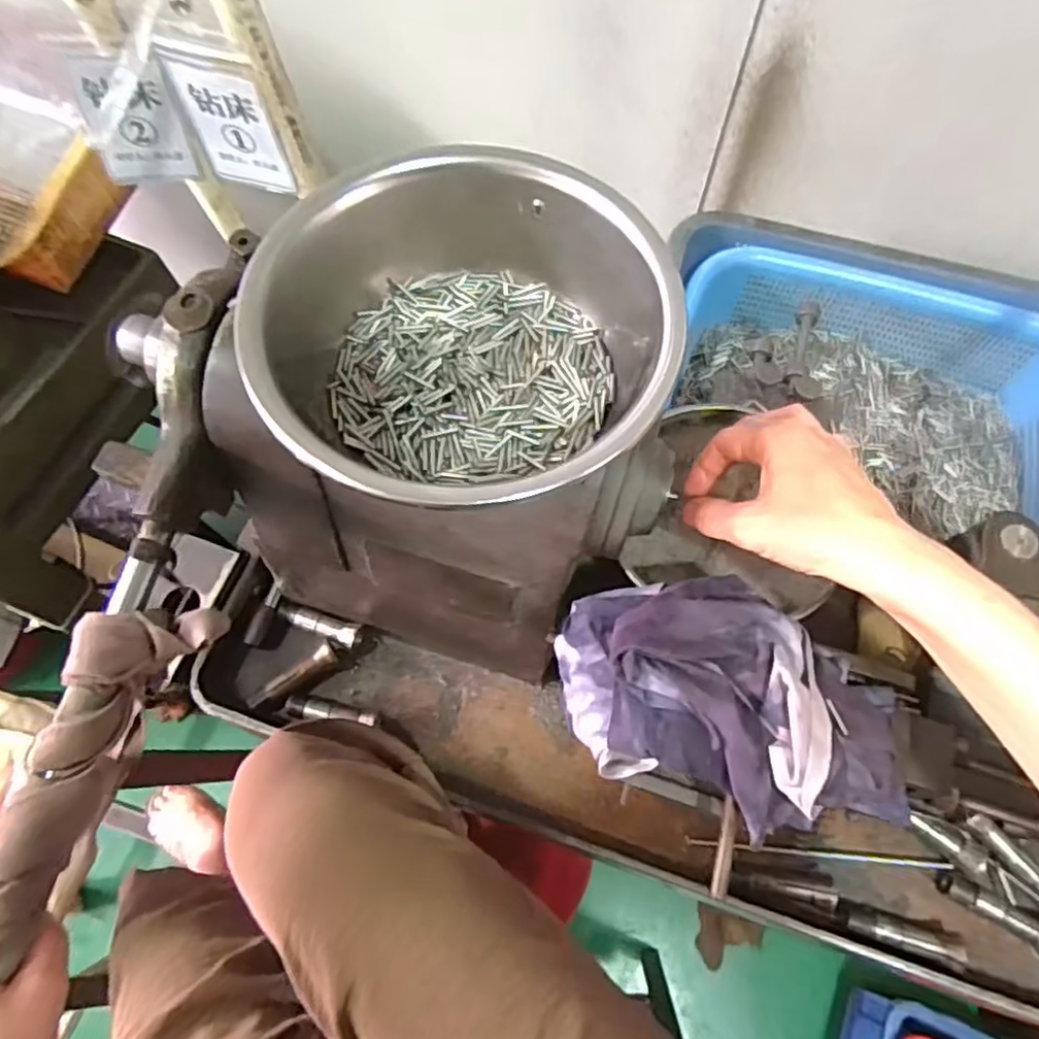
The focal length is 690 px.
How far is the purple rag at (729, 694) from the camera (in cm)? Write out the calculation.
Opposite edges: (566, 709), (899, 712)
Actual size ~ 16.7 cm
Apparent size = sqrt((899 - 566)**2 + (712 - 709)**2) = 333 px
Distance from the camera = focal length * actual size / apparent size = 690 * 16.7 / 333 = 34.6 cm
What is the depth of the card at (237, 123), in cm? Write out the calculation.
Opposite edges: (162, 52), (295, 194)
Actual size ~ 12.8 cm
Apparent size = sqrt((295 - 162)**2 + (194 - 52)**2) = 195 px
Distance from the camera = focal length * actual size / apparent size = 690 * 12.8 / 195 = 45.3 cm
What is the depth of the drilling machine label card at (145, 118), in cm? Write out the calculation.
Opposite edges: (68, 59), (198, 176)
Actual size ~ 11.6 cm
Apparent size = sqrt((198 - 68)**2 + (176 - 59)**2) = 175 px
Distance from the camera = focal length * actual size / apparent size = 690 * 11.6 / 175 = 45.7 cm
